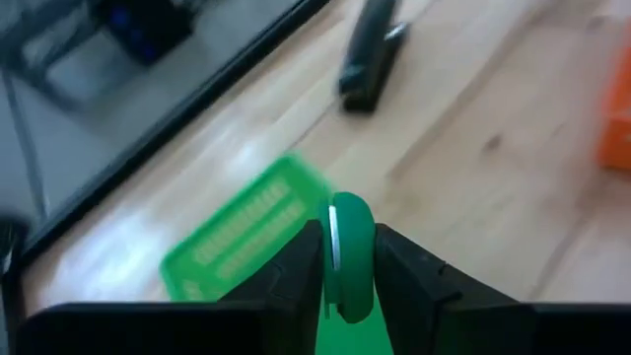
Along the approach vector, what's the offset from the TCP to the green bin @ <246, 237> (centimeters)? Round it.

about 12 centimeters

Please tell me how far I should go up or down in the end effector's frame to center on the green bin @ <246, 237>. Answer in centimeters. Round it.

down: 7 centimeters

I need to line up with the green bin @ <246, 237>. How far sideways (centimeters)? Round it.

left: 7 centimeters

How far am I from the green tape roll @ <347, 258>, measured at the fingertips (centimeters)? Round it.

about 2 centimeters

